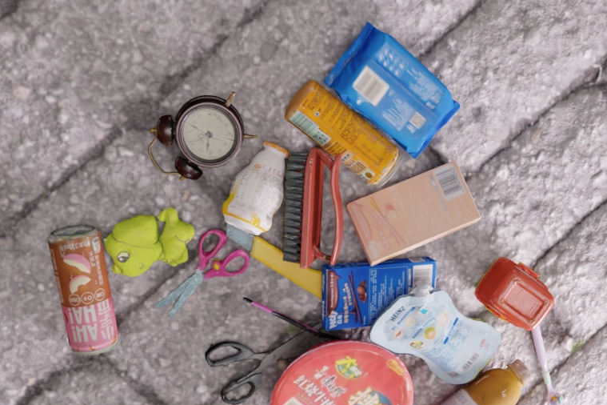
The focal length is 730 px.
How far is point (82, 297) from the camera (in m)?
0.843
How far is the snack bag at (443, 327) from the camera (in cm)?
100.2
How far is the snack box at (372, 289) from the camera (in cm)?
98.0
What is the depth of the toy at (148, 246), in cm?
88.8
